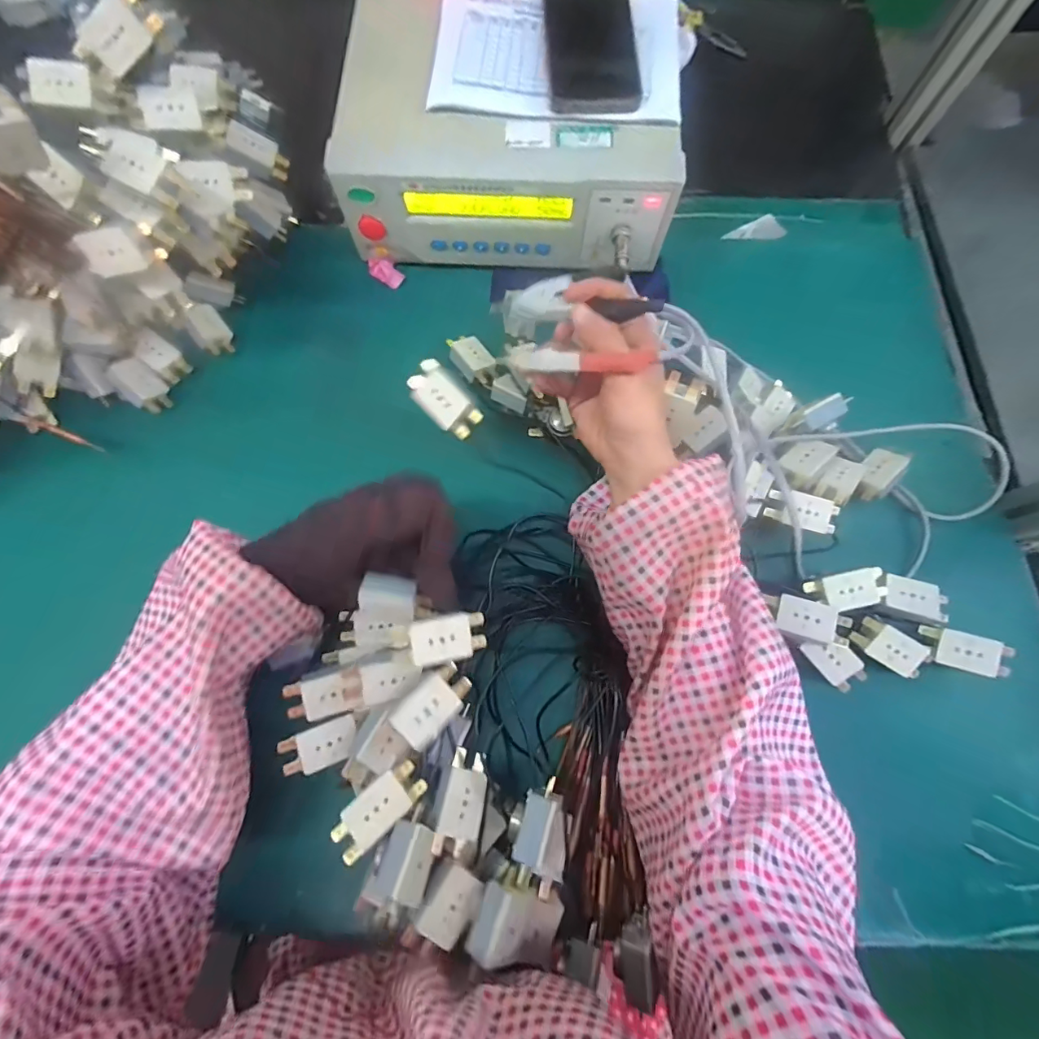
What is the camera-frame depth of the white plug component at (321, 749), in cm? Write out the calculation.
Opposite edges: (277, 752), (356, 720)
True size across the view ≈ 5.8 cm
Size in the image = √((356 − 277)² + (752 − 720)²) = 85 px
Focal length ≈ 480 px
Distance from the camera = focal length × true size ÷ size in the image = 480 × 5.8 ÷ 85 = 32.8 cm
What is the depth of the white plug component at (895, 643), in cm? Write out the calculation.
Opposite edges: (856, 628), (921, 666)
True size across the view ≈ 5.8 cm
Size in the image = √((921 − 856)² + (666 − 628)²) = 75 px
Distance from the camera = focal length × true size ÷ size in the image = 480 × 5.8 ÷ 75 = 37.1 cm
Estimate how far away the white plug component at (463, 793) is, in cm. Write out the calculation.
Opposite edges: (476, 755), (461, 849)
True size across the view ≈ 6.1 cm
Size in the image = √((476 − 461)² + (849 − 755)²) = 95 px
Distance from the camera = focal length × true size ÷ size in the image = 480 × 6.1 ÷ 95 = 30.8 cm
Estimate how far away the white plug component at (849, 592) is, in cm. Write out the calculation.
Opposite edges: (804, 592), (884, 573)
True size across the view ≈ 6.3 cm
Size in the image = √((884 − 804)² + (592 − 573)²) = 82 px
Distance from the camera = focal length × true size ÷ size in the image = 480 × 6.3 ÷ 82 = 36.9 cm
